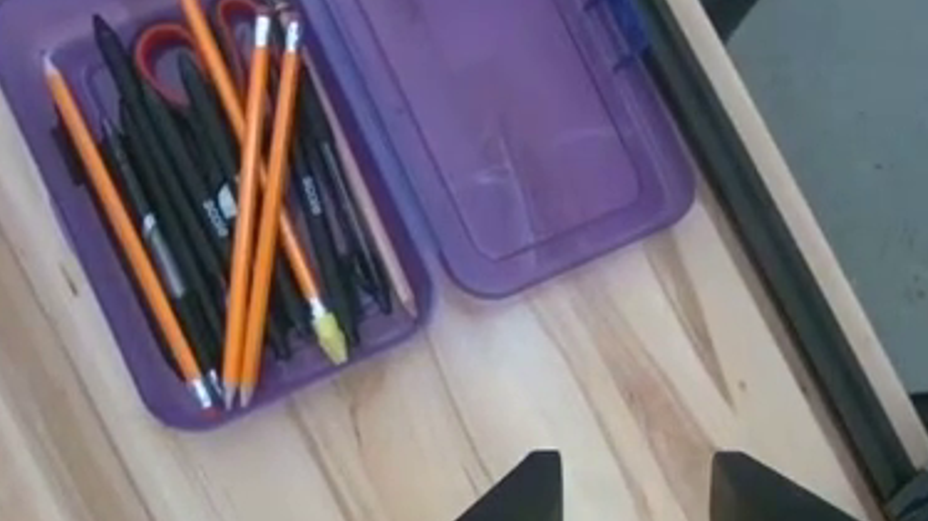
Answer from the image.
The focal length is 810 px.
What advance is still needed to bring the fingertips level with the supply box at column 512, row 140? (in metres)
around 0.334 metres

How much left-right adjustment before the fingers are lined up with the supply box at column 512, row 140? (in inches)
left: 1.5 inches

